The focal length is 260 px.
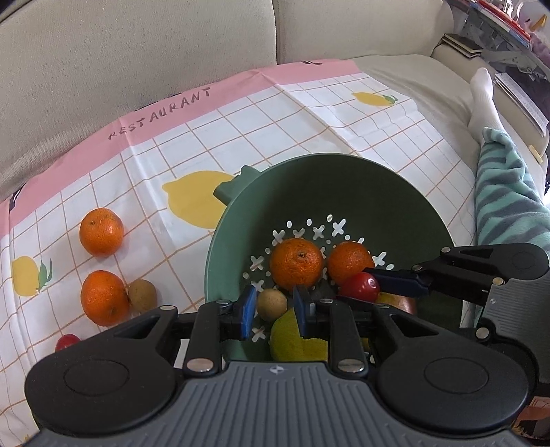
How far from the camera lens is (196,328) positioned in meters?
0.078

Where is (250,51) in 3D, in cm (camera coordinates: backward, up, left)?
(-38.9, 32.8, 4.8)

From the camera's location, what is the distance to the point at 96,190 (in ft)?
0.812

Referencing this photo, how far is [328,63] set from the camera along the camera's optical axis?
1.373ft

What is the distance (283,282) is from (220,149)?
17.4 cm

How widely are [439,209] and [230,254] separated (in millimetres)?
274

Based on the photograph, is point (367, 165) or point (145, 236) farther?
point (145, 236)

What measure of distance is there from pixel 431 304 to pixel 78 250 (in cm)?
34.2

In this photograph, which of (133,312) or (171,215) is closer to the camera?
(133,312)

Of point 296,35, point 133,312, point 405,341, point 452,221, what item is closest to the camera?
point 405,341

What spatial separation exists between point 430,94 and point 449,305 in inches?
19.48

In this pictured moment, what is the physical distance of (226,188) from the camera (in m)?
0.163

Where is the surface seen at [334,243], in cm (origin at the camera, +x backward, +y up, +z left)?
(-25.0, -1.4, -5.7)

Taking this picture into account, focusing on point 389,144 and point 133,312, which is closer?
point 133,312

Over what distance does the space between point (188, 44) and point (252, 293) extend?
0.406 meters

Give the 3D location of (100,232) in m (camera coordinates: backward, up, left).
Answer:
(-0.191, -0.002, 0.158)

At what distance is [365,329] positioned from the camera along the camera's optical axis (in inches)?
3.60

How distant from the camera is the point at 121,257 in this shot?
0.216m

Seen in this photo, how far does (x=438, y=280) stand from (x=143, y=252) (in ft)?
0.801

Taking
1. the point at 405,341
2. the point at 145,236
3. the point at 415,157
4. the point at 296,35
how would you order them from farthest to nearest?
the point at 296,35, the point at 415,157, the point at 145,236, the point at 405,341

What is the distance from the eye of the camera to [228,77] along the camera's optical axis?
1.314 feet

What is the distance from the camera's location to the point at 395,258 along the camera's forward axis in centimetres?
23.4

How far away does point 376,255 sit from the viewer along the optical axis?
0.813 feet
